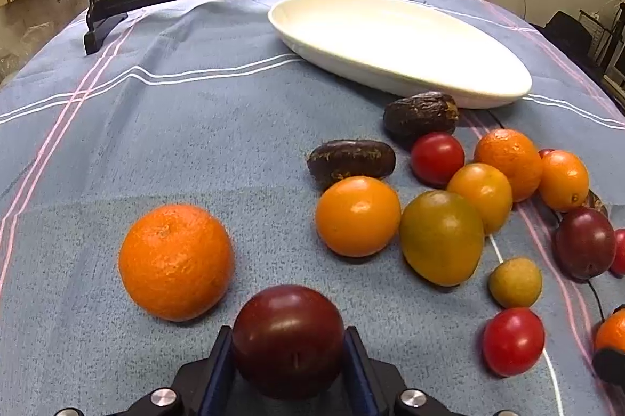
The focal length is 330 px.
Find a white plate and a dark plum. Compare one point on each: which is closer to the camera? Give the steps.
White plate: pixel (399, 45), depth: about 26.7 cm
Dark plum: pixel (287, 340), depth: about 9.2 cm
Comparison: 9.2 < 26.7
Answer: dark plum
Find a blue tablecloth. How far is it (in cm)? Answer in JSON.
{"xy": [78, 145], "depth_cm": 18.6}
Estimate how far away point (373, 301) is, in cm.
13.3
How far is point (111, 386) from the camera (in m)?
0.11
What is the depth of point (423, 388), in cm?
11.6
